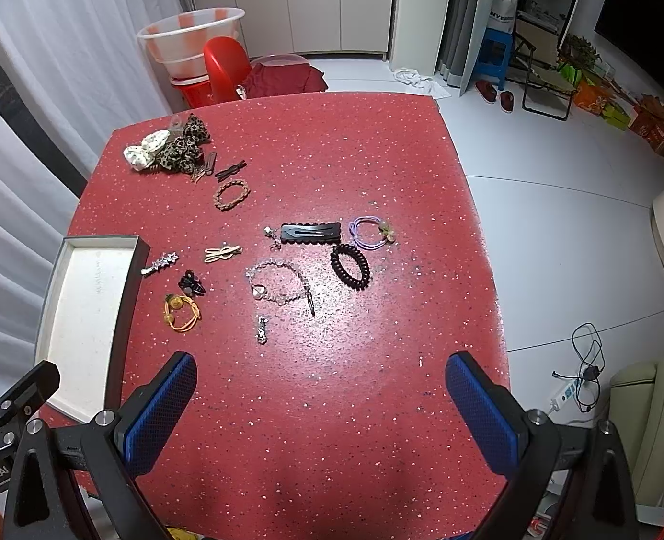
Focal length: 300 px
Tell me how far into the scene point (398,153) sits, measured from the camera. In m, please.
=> 0.455
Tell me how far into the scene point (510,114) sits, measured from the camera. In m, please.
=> 1.352
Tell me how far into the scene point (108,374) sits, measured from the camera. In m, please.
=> 0.286
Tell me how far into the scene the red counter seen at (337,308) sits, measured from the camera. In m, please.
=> 0.357
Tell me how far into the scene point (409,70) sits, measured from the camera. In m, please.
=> 1.430
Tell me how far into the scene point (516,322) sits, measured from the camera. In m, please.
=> 0.911
